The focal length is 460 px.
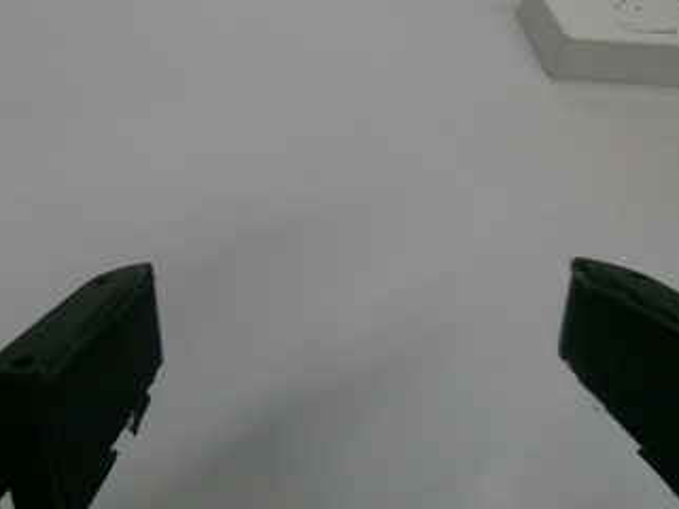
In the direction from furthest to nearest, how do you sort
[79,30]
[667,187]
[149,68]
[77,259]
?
[79,30]
[149,68]
[667,187]
[77,259]

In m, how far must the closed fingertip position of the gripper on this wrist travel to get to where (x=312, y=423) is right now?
0.049

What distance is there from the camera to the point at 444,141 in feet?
0.744

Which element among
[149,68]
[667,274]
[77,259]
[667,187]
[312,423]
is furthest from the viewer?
[149,68]

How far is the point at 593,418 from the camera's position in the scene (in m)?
0.145

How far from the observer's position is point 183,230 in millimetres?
178

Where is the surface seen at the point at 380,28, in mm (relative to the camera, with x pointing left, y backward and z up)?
(-26, -296, 145)

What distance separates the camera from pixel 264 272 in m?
0.168

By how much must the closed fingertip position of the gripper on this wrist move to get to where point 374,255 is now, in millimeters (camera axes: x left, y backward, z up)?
(-10, -64, 7)

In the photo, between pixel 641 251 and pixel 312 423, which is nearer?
pixel 312 423

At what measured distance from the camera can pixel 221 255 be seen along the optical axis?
0.562ft

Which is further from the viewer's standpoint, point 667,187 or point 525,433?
point 667,187

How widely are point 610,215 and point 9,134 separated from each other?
0.893ft

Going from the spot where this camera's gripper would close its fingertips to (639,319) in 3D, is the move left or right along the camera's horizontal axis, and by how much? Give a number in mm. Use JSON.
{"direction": "right", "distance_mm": 45}

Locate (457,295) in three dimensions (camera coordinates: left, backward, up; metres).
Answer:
(-0.042, -0.169, -0.015)

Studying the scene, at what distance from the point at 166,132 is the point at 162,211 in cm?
5.2

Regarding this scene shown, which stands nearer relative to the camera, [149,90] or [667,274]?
[667,274]

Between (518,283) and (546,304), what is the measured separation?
1.2 cm

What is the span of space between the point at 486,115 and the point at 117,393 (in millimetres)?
224

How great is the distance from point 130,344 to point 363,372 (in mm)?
84

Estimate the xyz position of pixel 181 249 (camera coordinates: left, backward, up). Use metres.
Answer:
(0.060, -0.171, 0.002)

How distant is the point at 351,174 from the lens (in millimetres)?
206

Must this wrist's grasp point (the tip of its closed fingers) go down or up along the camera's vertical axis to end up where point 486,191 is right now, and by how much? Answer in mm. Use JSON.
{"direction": "up", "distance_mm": 35}

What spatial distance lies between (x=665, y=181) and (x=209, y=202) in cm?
20.8

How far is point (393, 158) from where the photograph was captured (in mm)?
216

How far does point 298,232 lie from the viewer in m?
0.182

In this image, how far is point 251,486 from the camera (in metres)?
0.123
